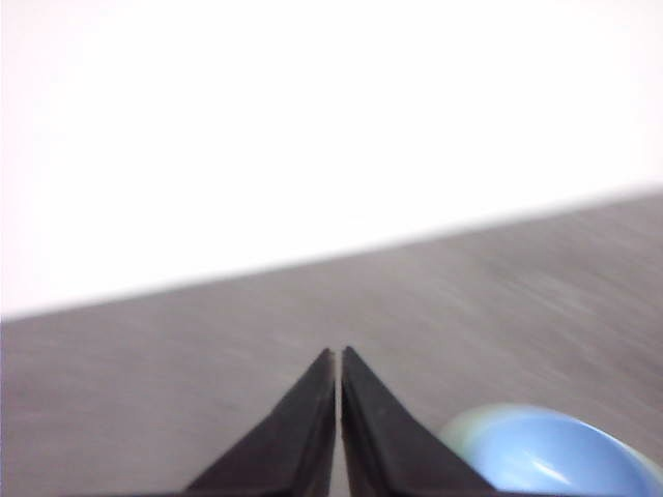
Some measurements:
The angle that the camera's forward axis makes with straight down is 63 degrees.
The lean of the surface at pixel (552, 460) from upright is 37 degrees.
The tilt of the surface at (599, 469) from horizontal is 55 degrees.
